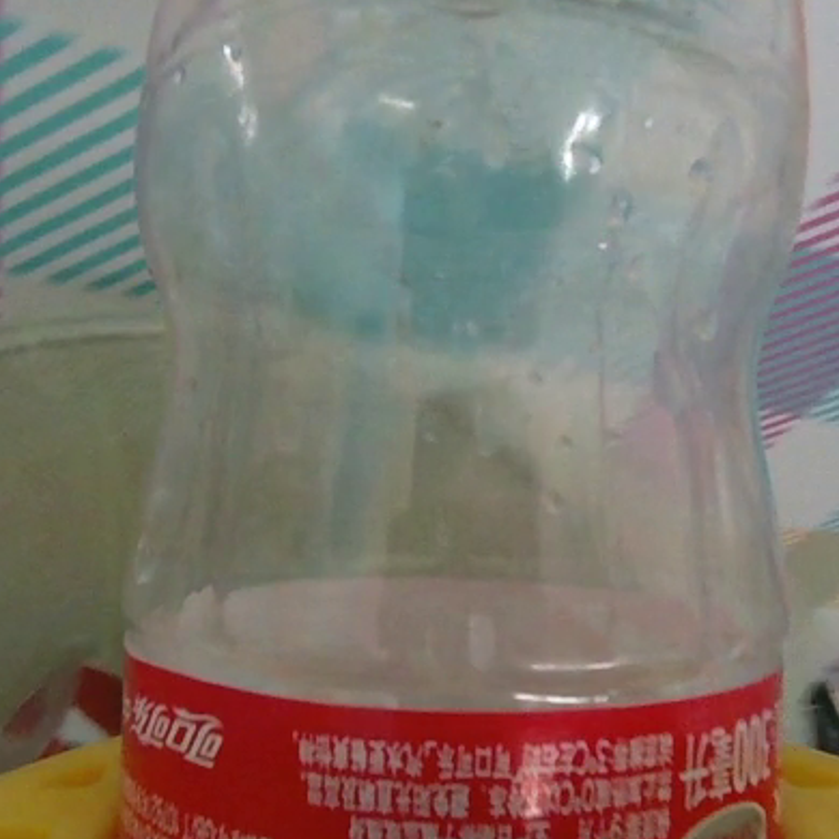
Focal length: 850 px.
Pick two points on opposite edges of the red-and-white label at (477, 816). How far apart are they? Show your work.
Real size ≈ 5.1 cm
Edge pixels: (123, 816), (775, 816)
Size in pixels = 775 − 123 = 652 px
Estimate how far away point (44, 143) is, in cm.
24.0
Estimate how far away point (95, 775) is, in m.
0.079
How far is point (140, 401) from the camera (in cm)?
26.6
